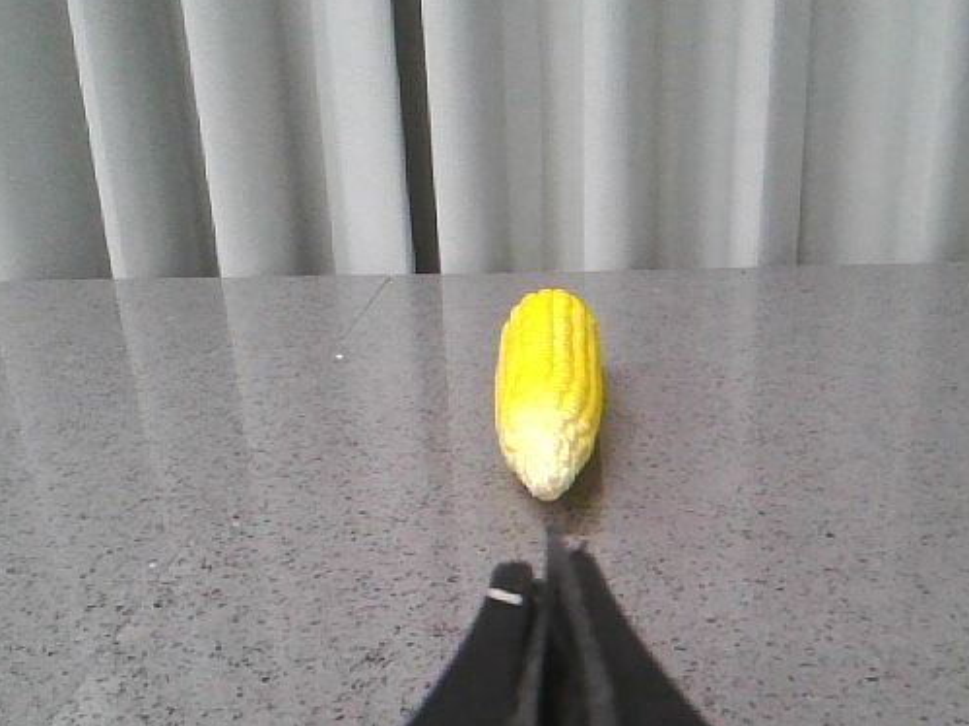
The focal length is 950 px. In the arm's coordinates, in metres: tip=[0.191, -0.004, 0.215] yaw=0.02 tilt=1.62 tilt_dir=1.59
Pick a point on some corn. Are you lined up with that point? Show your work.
Corn: at (552, 391)
Going straight down, the gripper lands: below the picture
Offset right in the picture ≈ -0.001 m
Offset up in the picture ≈ 0.260 m
Picture right, in the arm's axes = (cos(yaw), sin(yaw)) = (cos(0.02), sin(0.02)) = (1.000, 0.020)
Picture up, in the arm's axes = (-sin(yaw), cos(yaw)) = (-0.020, 1.000)
Move = offset right × picture right + offset up × picture up = -0.001 × (1.000, 0.020) + 0.260 × (-0.020, 1.000) = (-0.006, 0.260) m
Target = tip + move = (0.191, -0.004) + (-0.006, 0.260) = (0.185, 0.256) m
Distance to move = √((-0.006)² + 0.260²) = 0.260 m
Lined up (within 0.02 m)? 0.260 ≥ 0.02, so no
